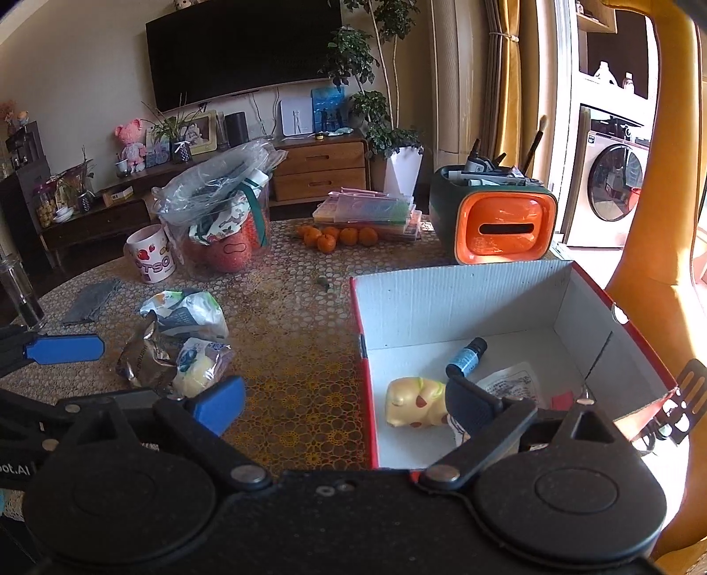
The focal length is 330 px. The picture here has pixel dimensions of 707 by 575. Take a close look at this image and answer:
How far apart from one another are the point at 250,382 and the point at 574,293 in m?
0.41

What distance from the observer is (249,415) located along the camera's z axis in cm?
33.3

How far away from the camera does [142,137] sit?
1721 mm

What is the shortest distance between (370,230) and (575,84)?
1.46 m

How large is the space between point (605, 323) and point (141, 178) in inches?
87.97

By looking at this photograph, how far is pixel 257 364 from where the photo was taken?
395 millimetres

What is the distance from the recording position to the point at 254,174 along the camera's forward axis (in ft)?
1.68

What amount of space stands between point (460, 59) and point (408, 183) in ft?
2.56

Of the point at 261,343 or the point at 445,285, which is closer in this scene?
the point at 445,285

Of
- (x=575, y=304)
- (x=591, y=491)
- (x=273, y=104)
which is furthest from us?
(x=273, y=104)

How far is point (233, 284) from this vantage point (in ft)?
1.79

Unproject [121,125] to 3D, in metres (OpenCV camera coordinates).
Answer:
(-1.545, -1.212, 1.631)

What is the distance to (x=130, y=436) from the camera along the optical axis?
0.196 ft

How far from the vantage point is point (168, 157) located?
180.1cm

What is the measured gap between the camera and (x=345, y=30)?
1.28 meters

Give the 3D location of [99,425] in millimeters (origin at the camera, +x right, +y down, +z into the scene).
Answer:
(-64, 32, 63)

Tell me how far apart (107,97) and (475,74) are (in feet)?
7.63

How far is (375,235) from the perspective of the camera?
60.0 cm

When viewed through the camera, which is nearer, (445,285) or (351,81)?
(445,285)

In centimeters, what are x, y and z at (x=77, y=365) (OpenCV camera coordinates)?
(-44.4, 10.3, 40.1)

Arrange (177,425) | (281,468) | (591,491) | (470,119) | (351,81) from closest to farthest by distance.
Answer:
(591,491) → (177,425) → (281,468) → (470,119) → (351,81)

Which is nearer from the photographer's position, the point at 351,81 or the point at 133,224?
the point at 351,81

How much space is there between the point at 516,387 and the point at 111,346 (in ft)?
1.89
